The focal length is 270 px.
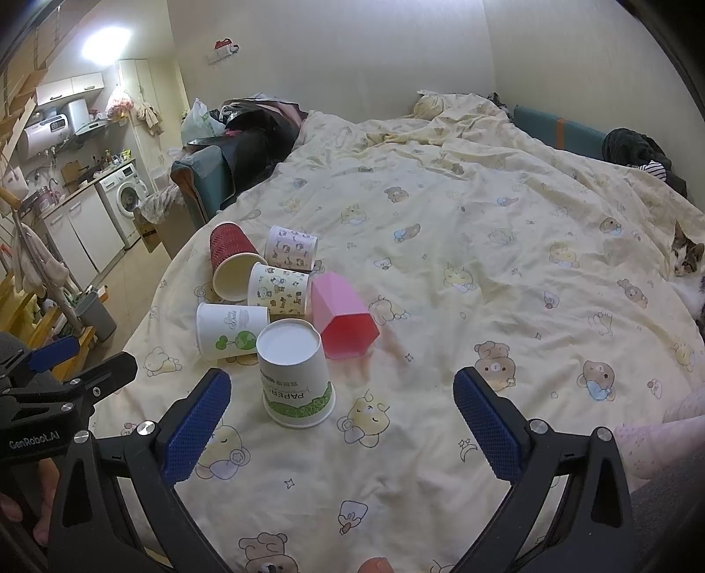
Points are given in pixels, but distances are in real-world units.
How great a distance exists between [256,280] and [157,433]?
0.270m

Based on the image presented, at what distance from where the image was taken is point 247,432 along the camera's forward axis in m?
0.223

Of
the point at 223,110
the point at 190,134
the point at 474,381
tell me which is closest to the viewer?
the point at 474,381

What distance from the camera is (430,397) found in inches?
9.42

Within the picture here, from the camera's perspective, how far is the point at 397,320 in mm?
322

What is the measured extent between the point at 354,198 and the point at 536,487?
0.613 metres

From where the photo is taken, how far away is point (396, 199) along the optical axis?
555 mm

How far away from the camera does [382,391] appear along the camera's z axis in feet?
0.820

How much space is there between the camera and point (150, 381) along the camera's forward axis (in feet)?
0.864

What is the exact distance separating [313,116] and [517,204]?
1.121m

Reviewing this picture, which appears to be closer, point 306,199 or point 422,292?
point 422,292

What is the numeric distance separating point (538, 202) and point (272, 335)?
0.620 metres

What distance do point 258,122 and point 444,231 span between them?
3.581ft

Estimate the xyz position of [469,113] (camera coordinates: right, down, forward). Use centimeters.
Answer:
(62.4, -88.1, 100.2)

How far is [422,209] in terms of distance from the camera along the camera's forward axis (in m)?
0.503

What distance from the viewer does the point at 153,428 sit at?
0.062m

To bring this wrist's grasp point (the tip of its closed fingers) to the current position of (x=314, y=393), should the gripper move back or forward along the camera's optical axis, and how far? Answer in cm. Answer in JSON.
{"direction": "forward", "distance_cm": 8.4}

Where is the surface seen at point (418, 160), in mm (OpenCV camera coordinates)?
(257, -443, 801)

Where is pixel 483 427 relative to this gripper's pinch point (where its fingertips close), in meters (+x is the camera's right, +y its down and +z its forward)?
(0.048, 0.010, -0.053)

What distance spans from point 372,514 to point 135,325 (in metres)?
1.618

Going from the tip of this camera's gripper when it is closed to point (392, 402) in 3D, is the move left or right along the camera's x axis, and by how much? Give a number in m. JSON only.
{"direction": "right", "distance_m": 0.047}

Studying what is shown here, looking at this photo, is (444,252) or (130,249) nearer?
(444,252)

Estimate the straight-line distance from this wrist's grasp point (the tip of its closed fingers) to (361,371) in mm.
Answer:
155

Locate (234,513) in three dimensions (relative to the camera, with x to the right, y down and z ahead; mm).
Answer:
(-93, 190, 162)

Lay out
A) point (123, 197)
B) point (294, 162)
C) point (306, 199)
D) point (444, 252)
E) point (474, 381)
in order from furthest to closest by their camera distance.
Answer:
point (123, 197) > point (294, 162) > point (306, 199) > point (444, 252) > point (474, 381)

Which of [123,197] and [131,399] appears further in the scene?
[123,197]

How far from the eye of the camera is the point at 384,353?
289 millimetres
